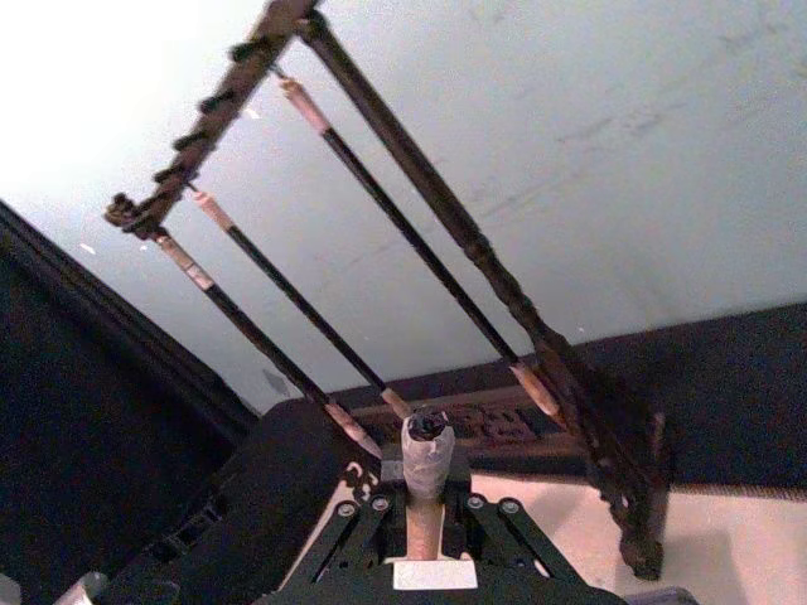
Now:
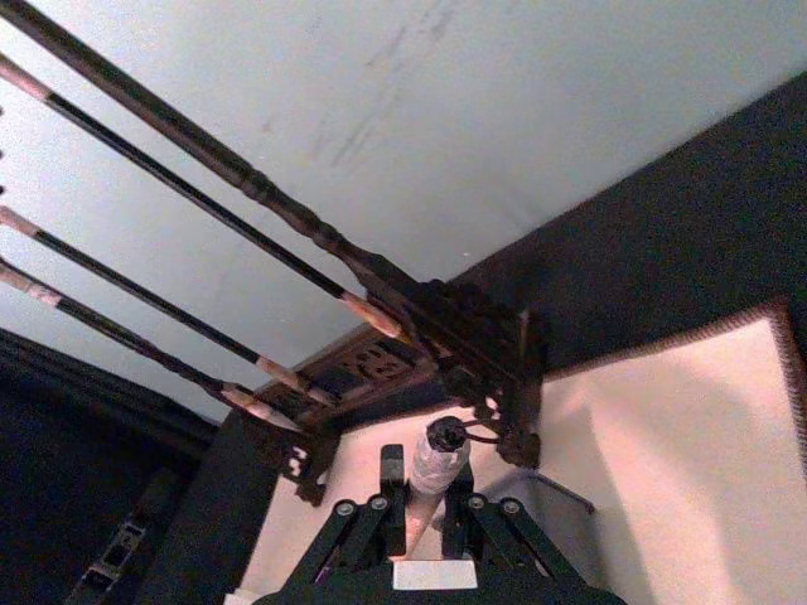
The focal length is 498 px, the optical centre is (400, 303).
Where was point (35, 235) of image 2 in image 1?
[229, 229]
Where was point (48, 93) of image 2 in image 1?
[327, 127]
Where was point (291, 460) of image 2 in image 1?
[365, 485]
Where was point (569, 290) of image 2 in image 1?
[705, 403]
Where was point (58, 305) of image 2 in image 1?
[209, 289]
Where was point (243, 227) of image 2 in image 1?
[450, 282]
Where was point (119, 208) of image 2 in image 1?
[254, 201]
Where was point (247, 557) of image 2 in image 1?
[289, 564]
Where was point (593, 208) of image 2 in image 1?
[740, 326]
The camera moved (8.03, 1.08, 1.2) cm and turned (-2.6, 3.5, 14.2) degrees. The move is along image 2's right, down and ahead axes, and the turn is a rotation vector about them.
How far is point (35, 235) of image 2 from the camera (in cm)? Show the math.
Same point in image 1: (229, 229)
Lens distortion: small
Corrected for the turn = (229, 229) rotated by (2.6, -3.5, -14.2) degrees = (177, 253)
Shift in x = 177 - 35 = 142 px
Pixels from centre = 177 - 400 = -223 px
Depth = (focal length * move right - pixels from centre * move ahead) / shift = (498 * 8.03 - (-223) * 1.2) / 142 = (3998.94 - (-267.6)) / 142 = 4266.54 / 142 = 30.0 cm
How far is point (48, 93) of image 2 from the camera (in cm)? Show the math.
Same point in image 1: (327, 127)
Lens distortion: small
Corrected for the turn = (327, 127) rotated by (2.6, -3.5, -14.2) degrees = (249, 127)
Shift in x = 249 - 48 = 201 px
Pixels from centre = 249 - 400 = -151 px
Depth = (focal length * move right - pixels from centre * move ahead) / shift = (498 * 8.03 - (-151) * 1.2) / 201 = (3998.94 - (-181.2)) / 201 = 4180.14 / 201 = 20.8 cm
